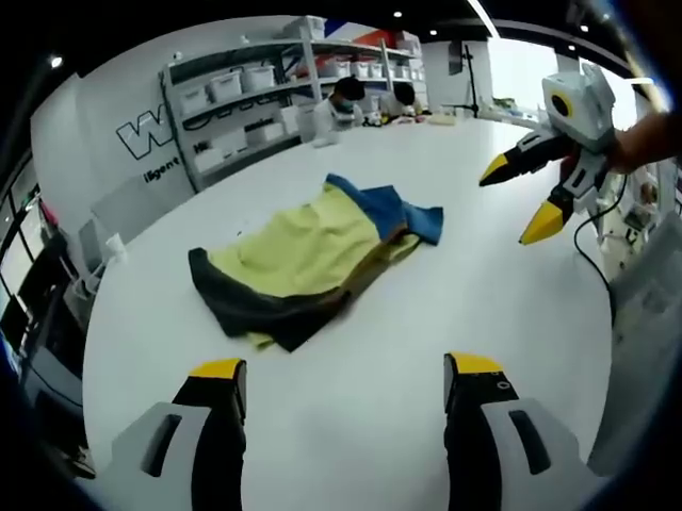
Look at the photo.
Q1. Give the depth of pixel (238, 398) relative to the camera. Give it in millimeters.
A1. 74 millimeters from the camera.

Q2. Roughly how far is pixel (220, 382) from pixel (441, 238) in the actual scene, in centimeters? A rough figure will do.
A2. They're about 29 centimeters apart.

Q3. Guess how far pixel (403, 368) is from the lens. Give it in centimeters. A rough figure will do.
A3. Depth: 16 centimeters.

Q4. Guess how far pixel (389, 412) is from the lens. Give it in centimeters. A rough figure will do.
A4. About 14 centimeters from the camera.

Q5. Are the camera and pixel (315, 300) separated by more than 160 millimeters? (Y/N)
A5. Y.

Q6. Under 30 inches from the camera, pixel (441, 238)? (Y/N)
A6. Y.

